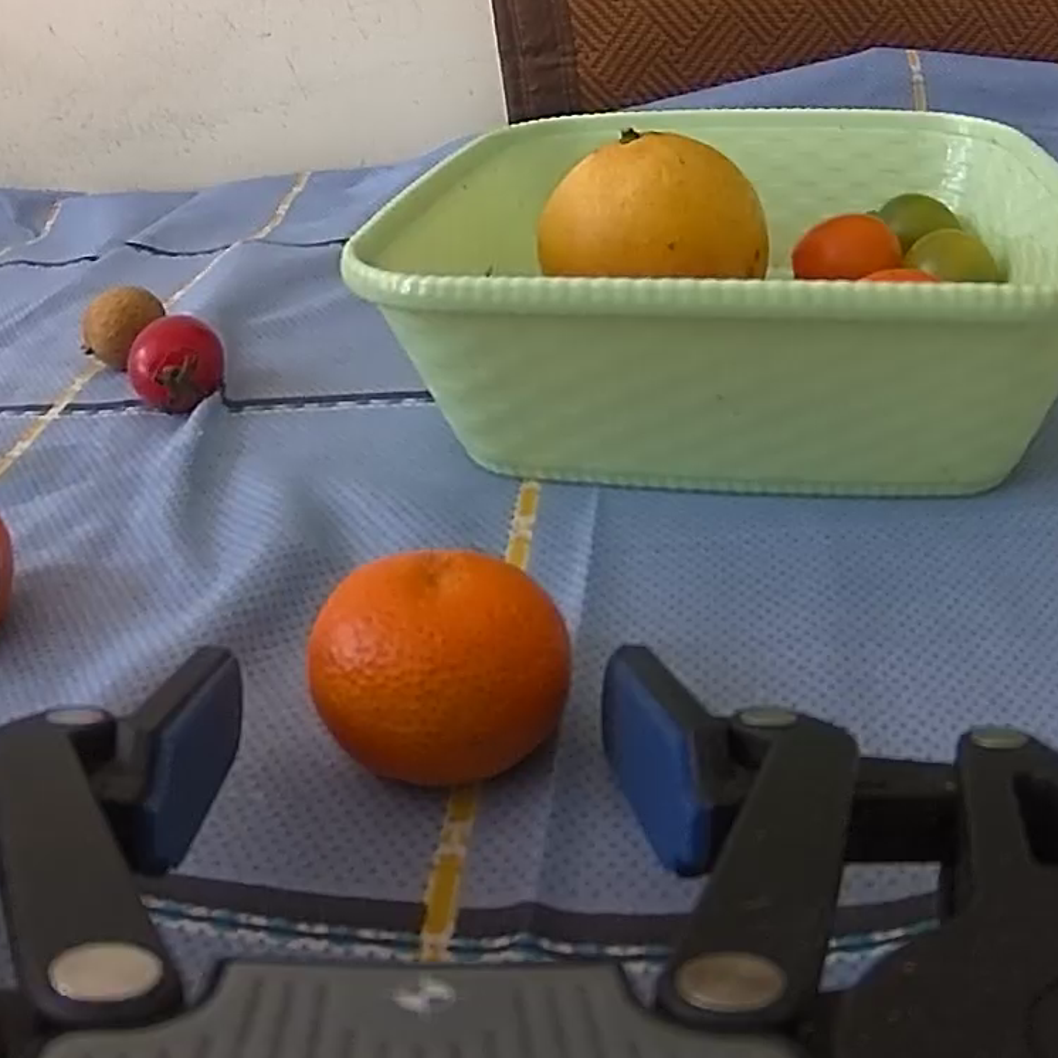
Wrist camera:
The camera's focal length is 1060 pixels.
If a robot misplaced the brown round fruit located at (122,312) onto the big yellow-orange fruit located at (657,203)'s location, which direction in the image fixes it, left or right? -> left
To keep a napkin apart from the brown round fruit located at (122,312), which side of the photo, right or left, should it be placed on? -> right
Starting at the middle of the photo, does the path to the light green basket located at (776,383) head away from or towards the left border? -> away from
